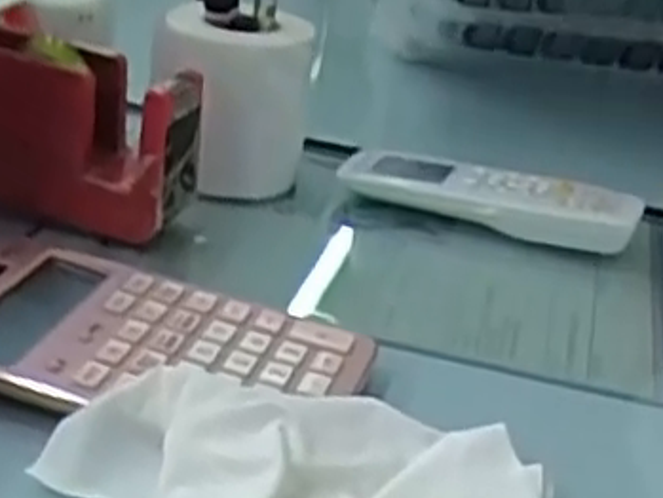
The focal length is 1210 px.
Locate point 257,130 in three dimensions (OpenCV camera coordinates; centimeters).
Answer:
(-3.9, -6.2, 63.0)

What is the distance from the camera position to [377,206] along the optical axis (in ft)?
2.173

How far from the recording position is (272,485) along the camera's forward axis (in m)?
0.390

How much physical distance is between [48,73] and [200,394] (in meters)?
0.225

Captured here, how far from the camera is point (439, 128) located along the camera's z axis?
3.482ft

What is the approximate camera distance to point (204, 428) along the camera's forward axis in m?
0.407

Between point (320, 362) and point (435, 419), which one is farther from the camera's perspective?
point (435, 419)

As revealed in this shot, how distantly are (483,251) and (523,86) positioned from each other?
0.359 m

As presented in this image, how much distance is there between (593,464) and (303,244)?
0.290 metres

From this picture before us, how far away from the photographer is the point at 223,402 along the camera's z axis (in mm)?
414

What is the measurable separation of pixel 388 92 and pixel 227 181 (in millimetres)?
426

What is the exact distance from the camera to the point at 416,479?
0.410 m

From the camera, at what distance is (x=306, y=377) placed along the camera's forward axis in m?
0.467

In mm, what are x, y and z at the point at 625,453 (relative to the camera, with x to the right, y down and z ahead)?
(195, 136, 815)

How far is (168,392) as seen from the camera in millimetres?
427

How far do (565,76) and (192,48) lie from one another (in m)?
0.396

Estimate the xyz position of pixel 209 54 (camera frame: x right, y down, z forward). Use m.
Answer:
(-0.064, -0.102, 0.630)

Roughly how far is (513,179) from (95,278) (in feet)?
0.782

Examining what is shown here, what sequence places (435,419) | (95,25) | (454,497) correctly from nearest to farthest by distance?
(454,497), (95,25), (435,419)

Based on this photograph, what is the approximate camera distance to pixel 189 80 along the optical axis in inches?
22.98

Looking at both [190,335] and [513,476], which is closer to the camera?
[513,476]

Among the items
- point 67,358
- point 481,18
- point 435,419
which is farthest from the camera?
point 481,18
